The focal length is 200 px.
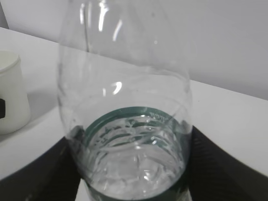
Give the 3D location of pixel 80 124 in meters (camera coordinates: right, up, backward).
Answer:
(-0.070, -0.040, -0.264)

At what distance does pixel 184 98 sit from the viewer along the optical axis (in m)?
0.315

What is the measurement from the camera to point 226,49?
0.330 meters

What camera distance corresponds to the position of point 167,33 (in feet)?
1.205

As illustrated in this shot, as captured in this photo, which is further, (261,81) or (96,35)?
(96,35)

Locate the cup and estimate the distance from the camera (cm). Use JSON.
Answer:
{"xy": [12, 101], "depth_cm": 24.6}

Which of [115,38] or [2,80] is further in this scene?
[115,38]

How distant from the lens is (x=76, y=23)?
1.526 ft

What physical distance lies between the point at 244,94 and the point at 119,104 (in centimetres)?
19.7

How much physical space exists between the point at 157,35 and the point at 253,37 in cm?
15.2

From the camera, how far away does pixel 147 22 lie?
0.373m

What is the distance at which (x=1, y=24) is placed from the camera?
26.72 inches

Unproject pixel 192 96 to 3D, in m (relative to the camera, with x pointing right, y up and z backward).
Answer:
(0.090, -0.005, -0.324)

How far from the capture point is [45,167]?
76 mm

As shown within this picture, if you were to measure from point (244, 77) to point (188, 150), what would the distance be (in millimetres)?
281

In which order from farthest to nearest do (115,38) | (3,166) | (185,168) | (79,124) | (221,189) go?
(115,38) > (79,124) > (3,166) > (185,168) > (221,189)

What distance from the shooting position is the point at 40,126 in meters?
0.275

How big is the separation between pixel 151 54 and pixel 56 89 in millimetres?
184
